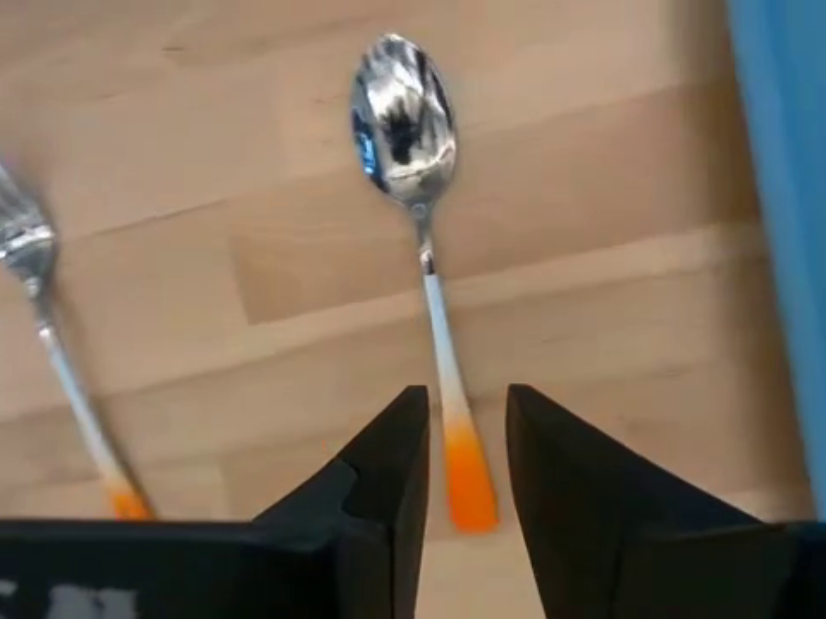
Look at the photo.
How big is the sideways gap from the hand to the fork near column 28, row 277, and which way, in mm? In the left-right direction, the fork near column 28, row 277 is displaced from the claw by 157 millimetres to the left.
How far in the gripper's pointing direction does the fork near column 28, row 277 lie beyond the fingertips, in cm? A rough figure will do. The along-axis distance from the fingertips to the fork near column 28, row 277 works out to 11 centimetres.
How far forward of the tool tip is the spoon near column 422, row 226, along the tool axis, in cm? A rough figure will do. The fingertips would draw even with the spoon near column 422, row 226 after a forward move of 10 centimetres.
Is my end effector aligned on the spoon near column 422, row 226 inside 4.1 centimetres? yep
